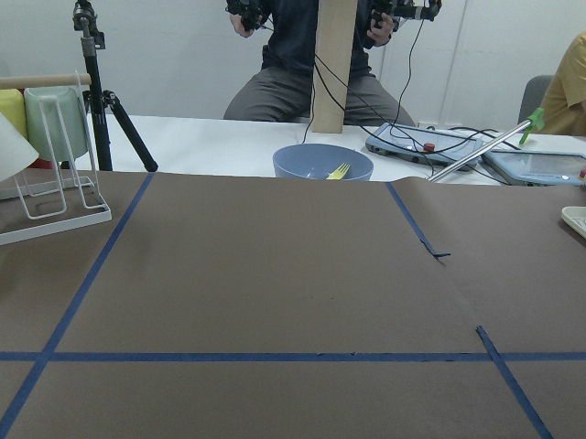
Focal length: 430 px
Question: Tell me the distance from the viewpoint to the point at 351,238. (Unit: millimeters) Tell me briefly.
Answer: Looks like 565 millimeters.

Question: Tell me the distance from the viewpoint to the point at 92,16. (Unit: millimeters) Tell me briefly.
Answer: Looks like 755 millimeters.

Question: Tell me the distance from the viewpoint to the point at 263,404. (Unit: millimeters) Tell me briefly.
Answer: Looks like 333 millimeters.

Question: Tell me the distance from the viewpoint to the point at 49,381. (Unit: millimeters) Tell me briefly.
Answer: Looks like 337 millimeters.

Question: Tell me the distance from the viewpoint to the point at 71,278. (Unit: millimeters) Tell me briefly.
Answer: Looks like 453 millimeters.

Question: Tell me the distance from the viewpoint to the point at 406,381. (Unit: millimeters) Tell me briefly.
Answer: Looks like 362 millimeters.

